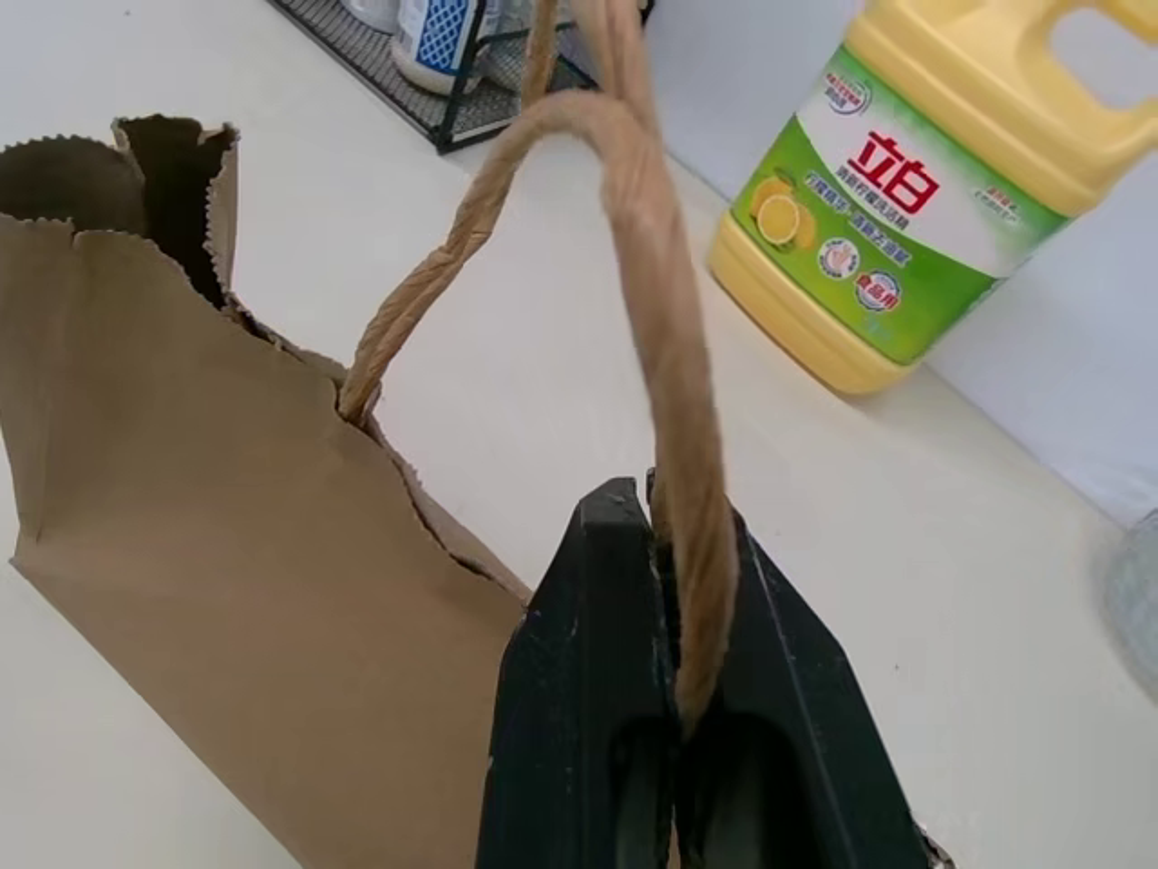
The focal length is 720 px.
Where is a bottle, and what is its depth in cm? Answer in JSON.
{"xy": [943, 145], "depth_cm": 33.2}
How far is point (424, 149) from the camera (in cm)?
40.7
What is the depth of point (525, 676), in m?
0.061
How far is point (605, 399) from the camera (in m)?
0.344
